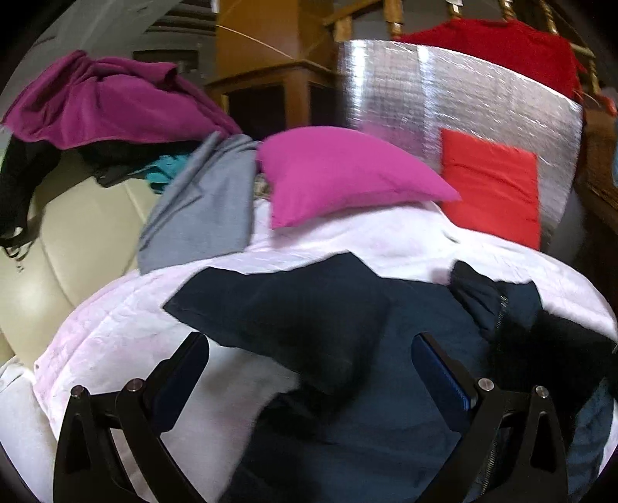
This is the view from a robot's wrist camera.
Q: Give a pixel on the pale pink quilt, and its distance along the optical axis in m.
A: (116, 341), 0.276 m
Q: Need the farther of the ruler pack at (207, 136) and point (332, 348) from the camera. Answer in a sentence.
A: There isn't a ruler pack in this view.
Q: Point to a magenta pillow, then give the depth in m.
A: (340, 174), 0.378 m
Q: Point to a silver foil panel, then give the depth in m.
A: (425, 97), 0.589 m
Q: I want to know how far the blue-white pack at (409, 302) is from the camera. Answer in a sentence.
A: I don't see a blue-white pack.
